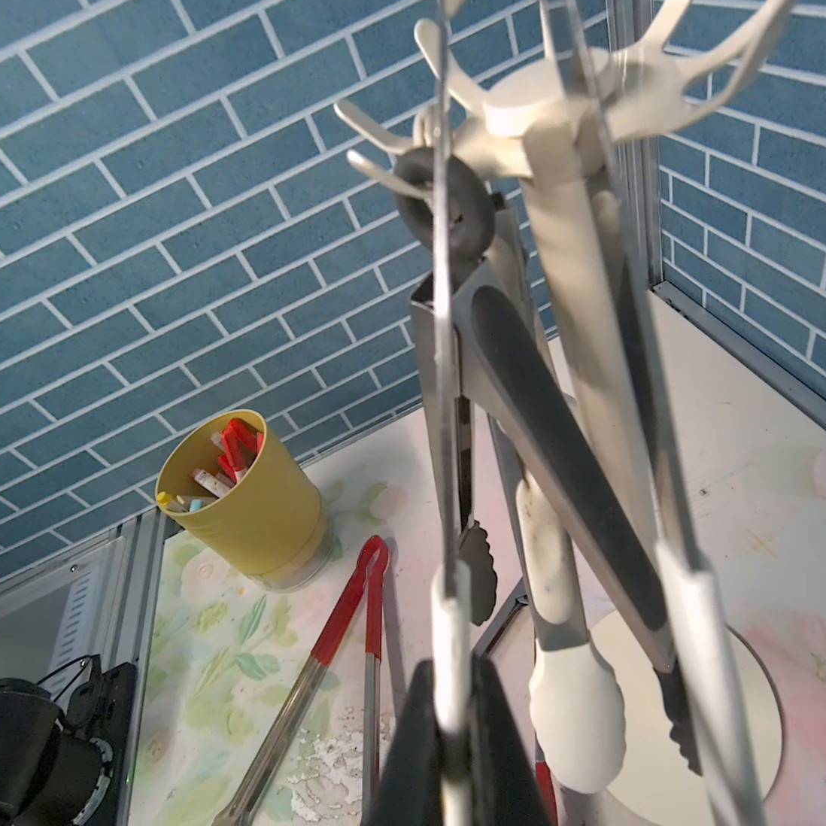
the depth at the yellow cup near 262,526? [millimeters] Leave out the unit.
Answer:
482
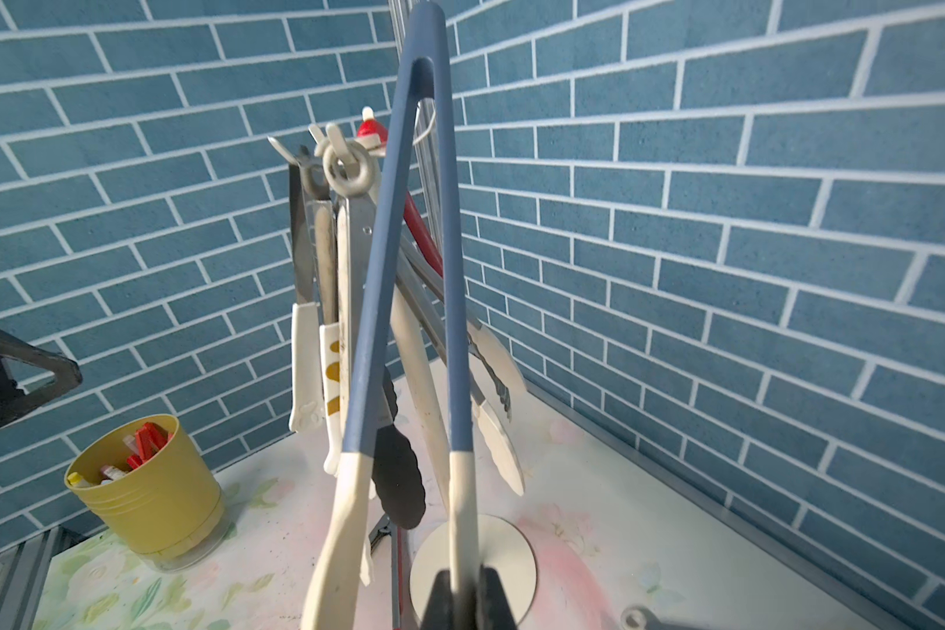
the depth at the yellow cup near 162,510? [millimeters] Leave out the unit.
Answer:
464
